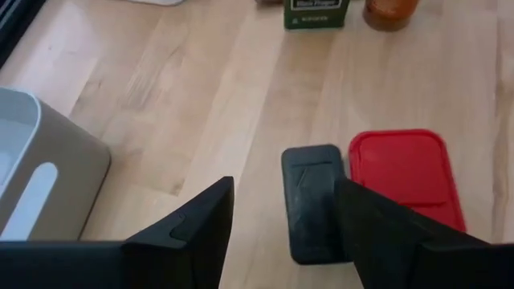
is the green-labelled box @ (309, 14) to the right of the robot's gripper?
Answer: Yes
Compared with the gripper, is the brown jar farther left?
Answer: No
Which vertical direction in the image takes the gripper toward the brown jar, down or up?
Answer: Up
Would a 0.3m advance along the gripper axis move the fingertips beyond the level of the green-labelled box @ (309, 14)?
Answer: Yes
